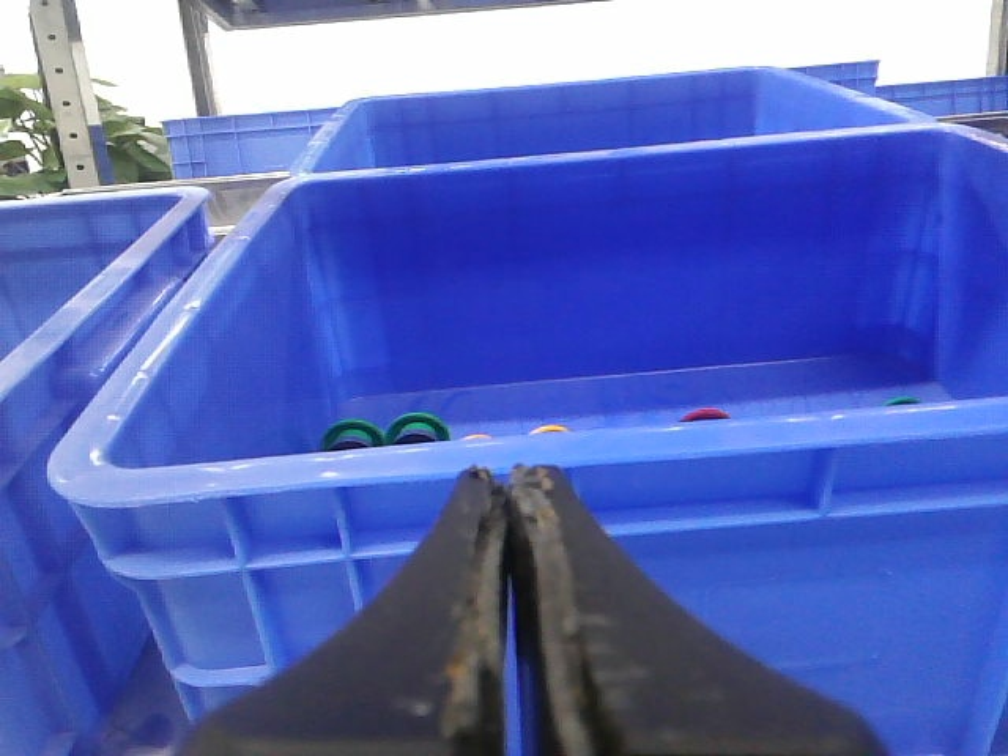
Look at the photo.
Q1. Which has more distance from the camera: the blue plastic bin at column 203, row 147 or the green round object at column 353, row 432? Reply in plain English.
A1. It would be the blue plastic bin.

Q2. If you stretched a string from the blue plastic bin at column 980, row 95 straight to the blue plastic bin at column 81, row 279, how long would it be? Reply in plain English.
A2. Around 69.0 inches, point to point.

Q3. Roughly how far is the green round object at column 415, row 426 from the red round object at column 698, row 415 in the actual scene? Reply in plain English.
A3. Straight line: 6.4 inches.

